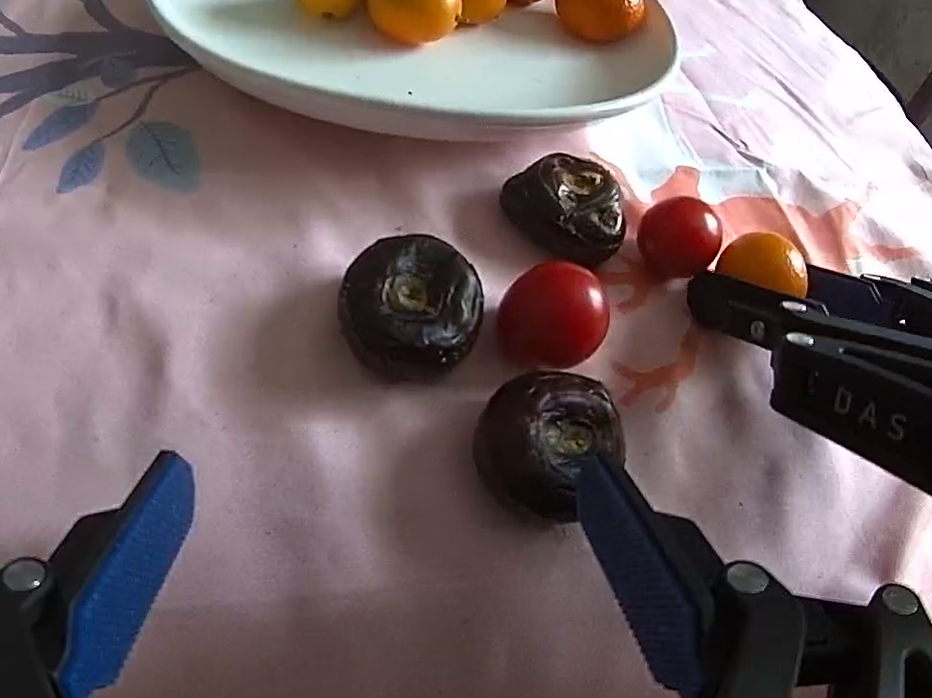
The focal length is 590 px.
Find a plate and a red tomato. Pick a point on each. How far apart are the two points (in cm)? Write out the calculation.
Plate: pixel (480, 75), depth ≈ 24.1 cm
Red tomato: pixel (552, 315), depth ≈ 15.4 cm
Gap across the image ≈ 10.1 cm
Depth gap = 24.1 - 15.4 = 8.7 cm
Distance = √(gap across the image² + depth gap²) = √(10.1² + 8.7²) = 13.3 cm
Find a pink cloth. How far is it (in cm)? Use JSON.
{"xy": [0, 286], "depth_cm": 16.5}
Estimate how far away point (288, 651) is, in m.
0.12
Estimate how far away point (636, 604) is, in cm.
8.2
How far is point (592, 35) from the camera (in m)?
0.26
